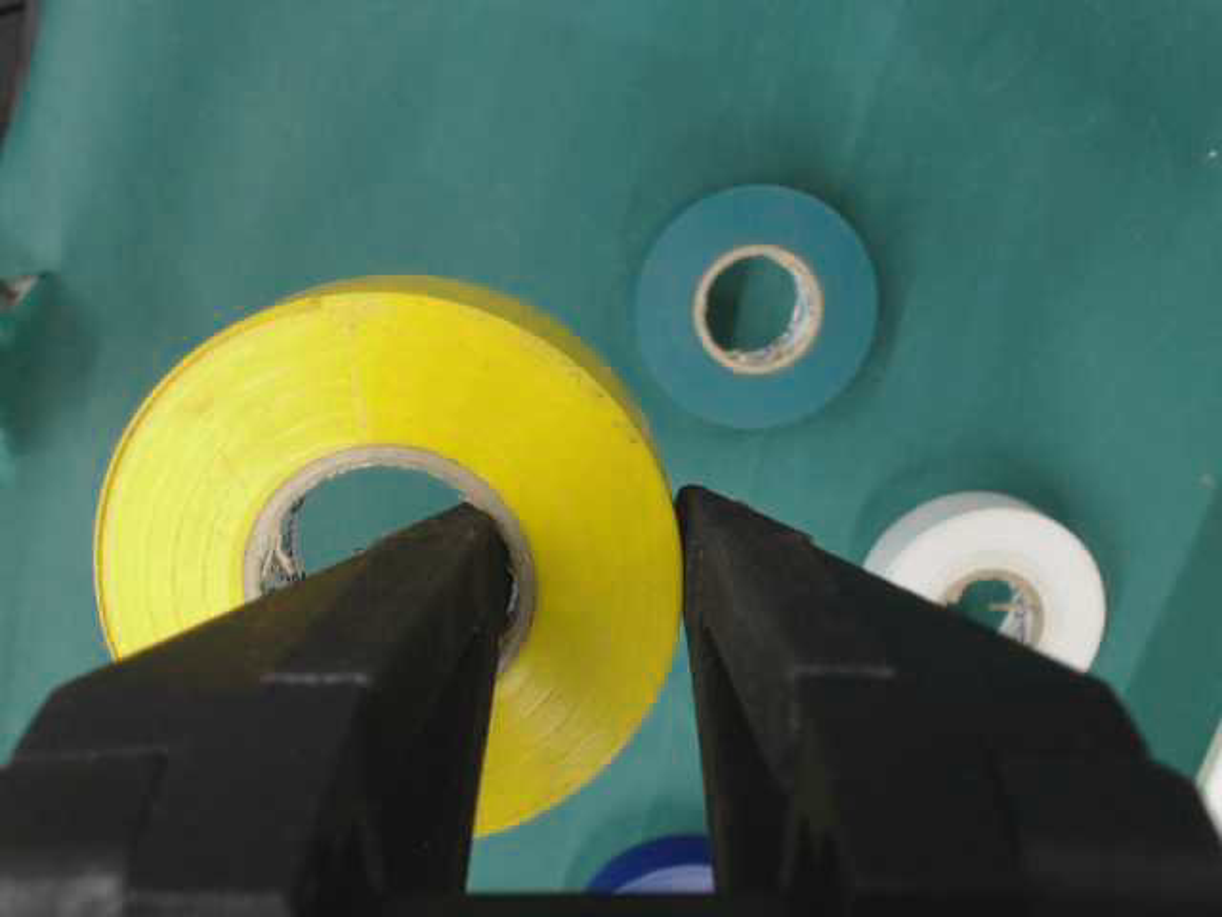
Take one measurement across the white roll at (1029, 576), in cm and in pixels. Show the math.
Physical span ≈ 7.4 cm
Edge pixels: (901, 516), (1105, 612)
Span in the image = sqrt((1105 - 901)^2 + (612 - 516)^2) = 225 px
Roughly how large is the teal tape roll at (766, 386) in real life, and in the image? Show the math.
Physical span ≈ 6.9 cm
Edge pixels: (757, 186), (757, 426)
Span in the image = 426 - 186 = 240 px
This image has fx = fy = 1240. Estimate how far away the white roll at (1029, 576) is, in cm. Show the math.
Depth = focal length * physical span / span in the image = 1240 * 7.4 / 225 = 40.8 cm
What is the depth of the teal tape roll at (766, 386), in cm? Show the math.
Depth = focal length * physical span / span in the image = 1240 * 6.9 / 240 = 35.6 cm
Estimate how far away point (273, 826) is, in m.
0.078
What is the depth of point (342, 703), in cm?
8.8
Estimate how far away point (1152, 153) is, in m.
0.365
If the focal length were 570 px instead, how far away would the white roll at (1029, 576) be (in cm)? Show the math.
Depth = focal length * physical span / span in the image = 570 * 7.4 / 225 = 18.7 cm
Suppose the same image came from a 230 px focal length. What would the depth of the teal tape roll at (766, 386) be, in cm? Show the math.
Depth = focal length * physical span / span in the image = 230 * 6.9 / 240 = 6.6 cm
